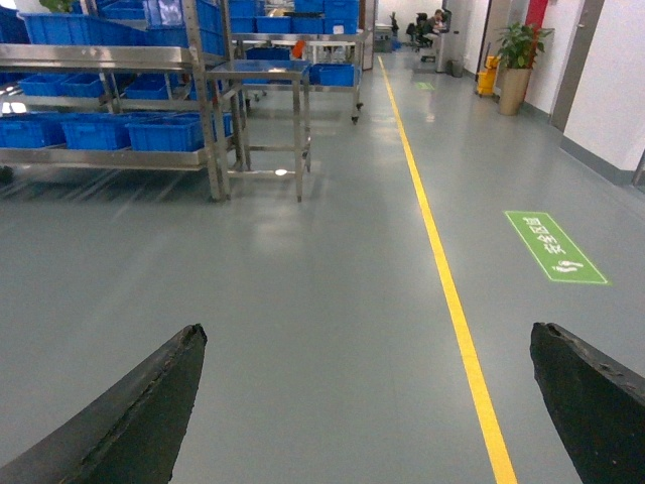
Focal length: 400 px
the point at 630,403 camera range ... 0.07 m
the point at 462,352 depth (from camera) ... 1.49 m
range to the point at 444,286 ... 1.84 m
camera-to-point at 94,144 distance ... 2.42 m
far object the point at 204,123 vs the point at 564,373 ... the point at 204,123
